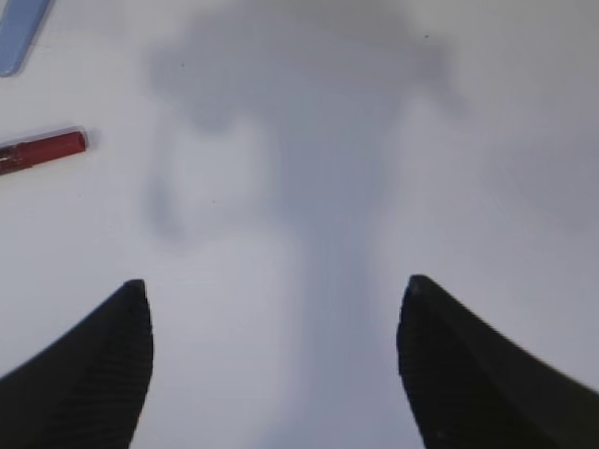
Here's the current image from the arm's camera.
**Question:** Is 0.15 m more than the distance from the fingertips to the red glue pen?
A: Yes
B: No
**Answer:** B

